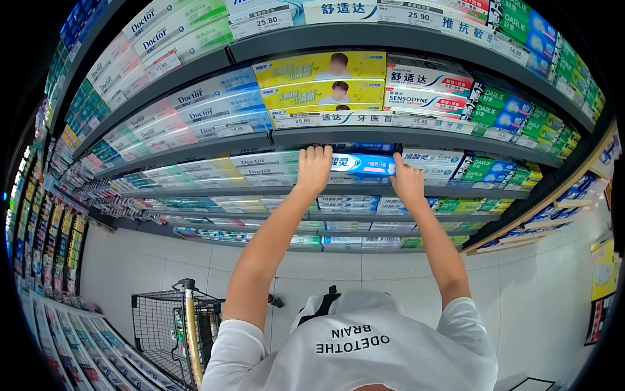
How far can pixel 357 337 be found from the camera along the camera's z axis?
21.7cm

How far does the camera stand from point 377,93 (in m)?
0.334

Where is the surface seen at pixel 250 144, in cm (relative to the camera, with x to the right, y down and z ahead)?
(-17.5, -14.7, 54.9)

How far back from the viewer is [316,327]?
248 mm

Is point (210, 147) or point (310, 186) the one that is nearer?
point (310, 186)

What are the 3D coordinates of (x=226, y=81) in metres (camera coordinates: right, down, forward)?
(-0.168, -0.224, 0.328)

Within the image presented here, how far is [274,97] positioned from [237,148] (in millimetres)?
245

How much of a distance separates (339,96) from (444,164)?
365 millimetres

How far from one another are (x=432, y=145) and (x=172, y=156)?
85.3 cm

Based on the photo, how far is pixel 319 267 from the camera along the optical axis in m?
1.377

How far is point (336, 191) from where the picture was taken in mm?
704

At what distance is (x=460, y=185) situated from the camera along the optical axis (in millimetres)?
560

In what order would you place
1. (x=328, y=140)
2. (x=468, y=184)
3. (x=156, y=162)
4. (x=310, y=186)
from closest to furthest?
(x=310, y=186) < (x=328, y=140) < (x=468, y=184) < (x=156, y=162)

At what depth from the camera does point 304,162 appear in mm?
450

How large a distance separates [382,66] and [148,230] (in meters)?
2.579

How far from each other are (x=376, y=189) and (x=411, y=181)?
249mm

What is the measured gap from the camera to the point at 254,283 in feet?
0.933

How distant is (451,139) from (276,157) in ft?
1.581

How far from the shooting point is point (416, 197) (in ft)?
1.328

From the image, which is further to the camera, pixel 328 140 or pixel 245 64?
pixel 328 140

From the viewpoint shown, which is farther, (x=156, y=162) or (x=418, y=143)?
(x=156, y=162)

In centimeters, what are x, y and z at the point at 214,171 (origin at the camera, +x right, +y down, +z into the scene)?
(-32.7, -8.3, 62.4)

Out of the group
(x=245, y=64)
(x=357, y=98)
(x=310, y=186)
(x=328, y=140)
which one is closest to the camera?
(x=245, y=64)
